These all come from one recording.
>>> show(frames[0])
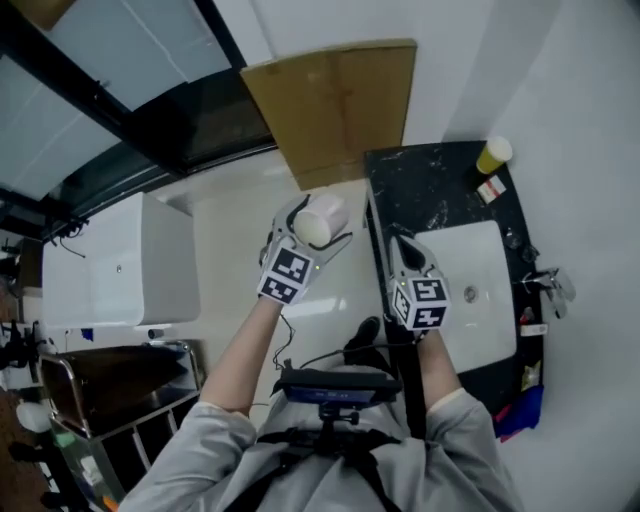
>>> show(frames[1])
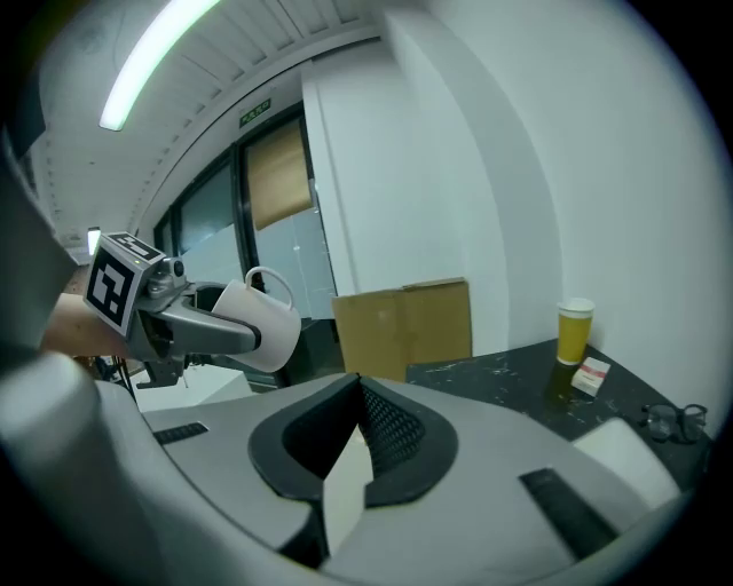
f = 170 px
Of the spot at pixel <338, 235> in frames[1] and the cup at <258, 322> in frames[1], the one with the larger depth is the spot at pixel <338, 235> in frames[1].
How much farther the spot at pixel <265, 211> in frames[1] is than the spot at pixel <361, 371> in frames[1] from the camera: 39.6 cm.
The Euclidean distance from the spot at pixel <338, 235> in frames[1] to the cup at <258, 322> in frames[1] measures 72.3 cm.
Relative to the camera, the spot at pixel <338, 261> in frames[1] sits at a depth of 82.6 cm.
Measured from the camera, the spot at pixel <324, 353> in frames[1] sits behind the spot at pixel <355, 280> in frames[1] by 58.0 cm.
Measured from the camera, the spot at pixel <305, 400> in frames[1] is 7.3 cm away.
